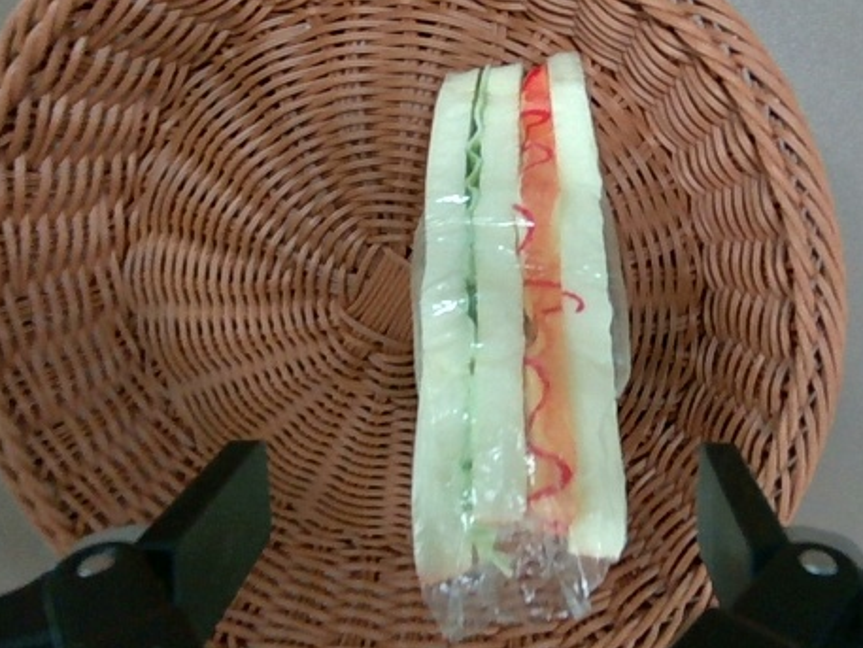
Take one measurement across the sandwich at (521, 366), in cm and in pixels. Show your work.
Real size ≈ 15.9 cm
Opposite edges: (521, 65), (521, 622)
Apparent size = 622 − 65 = 557 px
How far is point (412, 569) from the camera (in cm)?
29.3
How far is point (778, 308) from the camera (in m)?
0.232
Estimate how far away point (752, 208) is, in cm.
23.0
